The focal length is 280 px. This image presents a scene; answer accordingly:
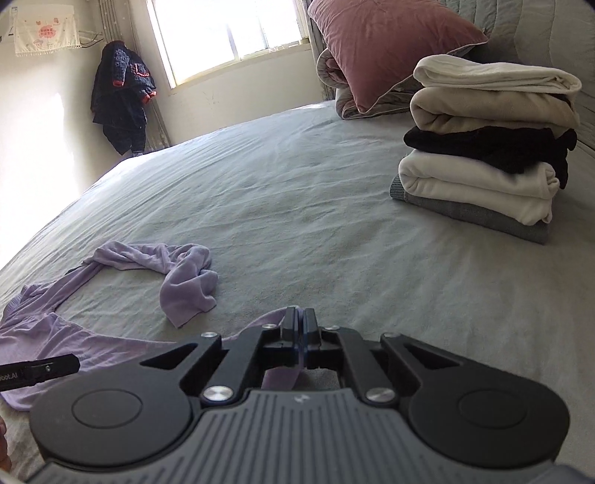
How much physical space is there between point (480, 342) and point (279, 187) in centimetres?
37.4

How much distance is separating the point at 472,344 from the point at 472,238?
0.126m

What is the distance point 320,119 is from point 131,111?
2.002 metres

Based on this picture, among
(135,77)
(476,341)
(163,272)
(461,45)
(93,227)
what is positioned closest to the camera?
(476,341)

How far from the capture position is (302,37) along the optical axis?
1.939 metres

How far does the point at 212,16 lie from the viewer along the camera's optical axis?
184.0 cm

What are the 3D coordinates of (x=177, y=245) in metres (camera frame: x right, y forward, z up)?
(-0.176, 0.372, 0.002)

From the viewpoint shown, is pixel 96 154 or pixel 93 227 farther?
pixel 96 154

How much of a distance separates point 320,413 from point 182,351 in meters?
0.047

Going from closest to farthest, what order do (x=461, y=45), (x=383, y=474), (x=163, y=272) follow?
1. (x=383, y=474)
2. (x=163, y=272)
3. (x=461, y=45)

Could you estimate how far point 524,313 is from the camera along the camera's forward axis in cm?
14.8

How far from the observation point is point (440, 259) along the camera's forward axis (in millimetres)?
224

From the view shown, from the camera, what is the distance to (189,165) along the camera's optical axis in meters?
0.820

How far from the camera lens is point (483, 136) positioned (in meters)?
0.202

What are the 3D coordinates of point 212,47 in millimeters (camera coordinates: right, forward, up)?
(-831, 2033, 1898)

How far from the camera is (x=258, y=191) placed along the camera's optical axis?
458mm

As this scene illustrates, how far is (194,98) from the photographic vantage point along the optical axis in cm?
223.3

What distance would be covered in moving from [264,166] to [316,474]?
22.75 inches

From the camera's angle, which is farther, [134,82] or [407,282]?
[134,82]

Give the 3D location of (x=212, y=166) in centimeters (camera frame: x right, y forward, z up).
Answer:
(-24.3, 71.8, 22.4)

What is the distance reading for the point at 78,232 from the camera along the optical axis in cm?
62.1

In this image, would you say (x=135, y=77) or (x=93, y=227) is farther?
(x=135, y=77)

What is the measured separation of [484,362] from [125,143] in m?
2.705
